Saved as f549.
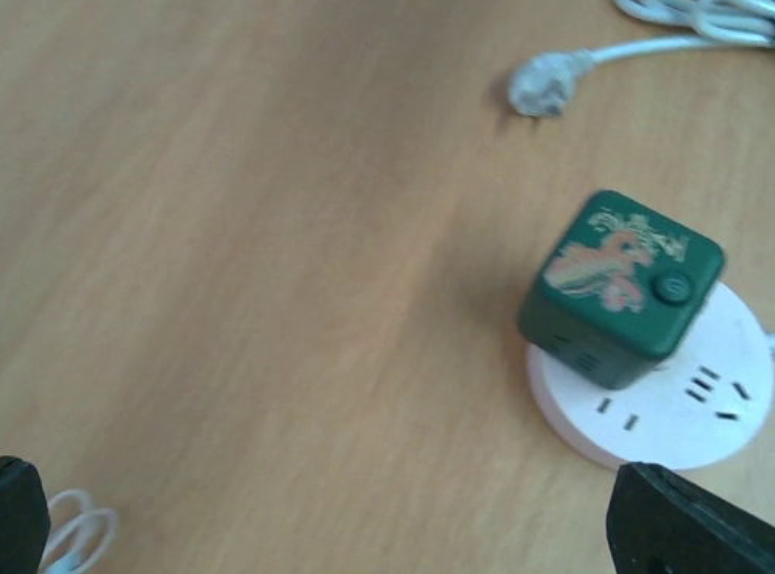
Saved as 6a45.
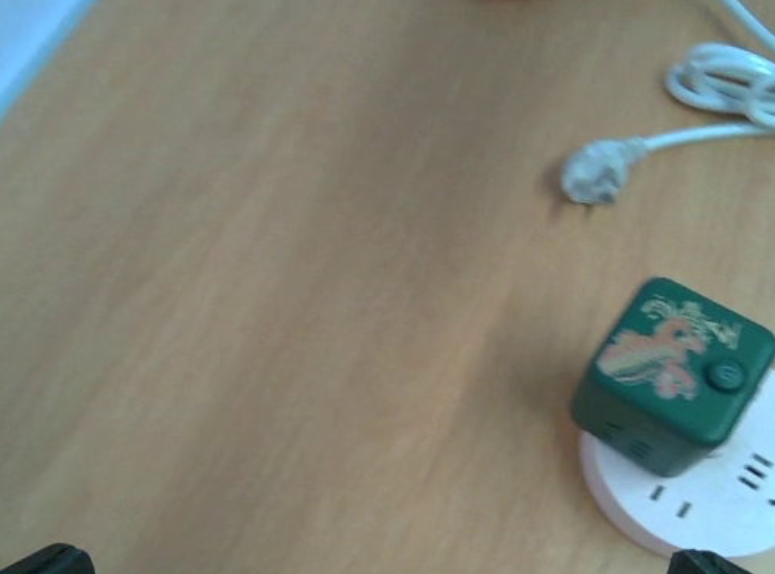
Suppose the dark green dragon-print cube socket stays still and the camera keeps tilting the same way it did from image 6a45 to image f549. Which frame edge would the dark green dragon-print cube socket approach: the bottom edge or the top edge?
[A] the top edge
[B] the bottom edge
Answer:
[A] the top edge
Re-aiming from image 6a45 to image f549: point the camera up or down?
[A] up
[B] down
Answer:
[B] down
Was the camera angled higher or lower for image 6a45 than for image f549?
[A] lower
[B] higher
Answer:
[B] higher
